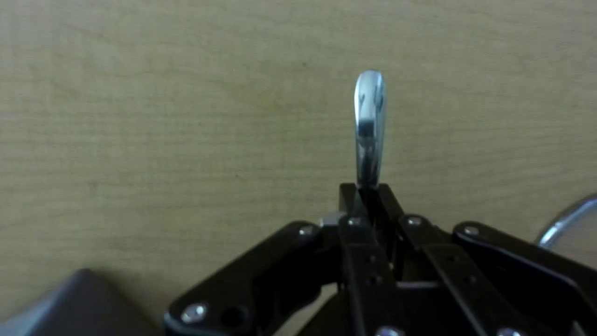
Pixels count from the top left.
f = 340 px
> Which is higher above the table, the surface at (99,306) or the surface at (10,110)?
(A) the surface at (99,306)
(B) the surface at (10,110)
A
